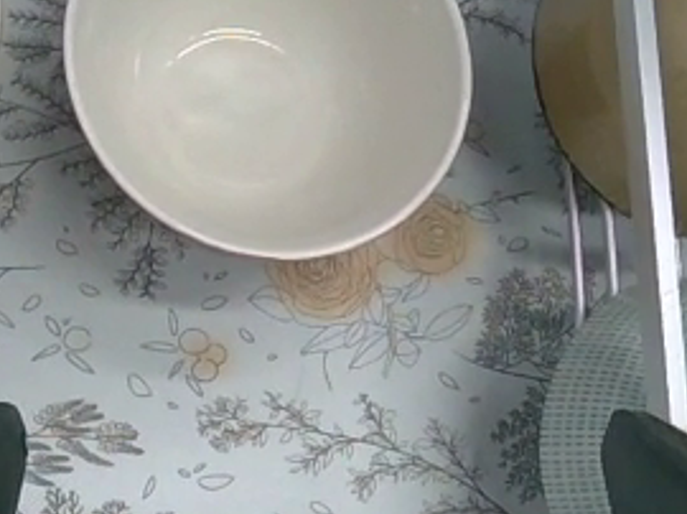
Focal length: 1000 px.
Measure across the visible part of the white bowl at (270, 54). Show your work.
Actual span ≈ 11.4 cm
Edge pixels: (67, 61), (469, 61)
Span in pixels = 469 − 67 = 402 px
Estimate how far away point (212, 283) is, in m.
0.327
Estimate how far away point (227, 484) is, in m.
0.319
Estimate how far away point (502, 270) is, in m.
0.356
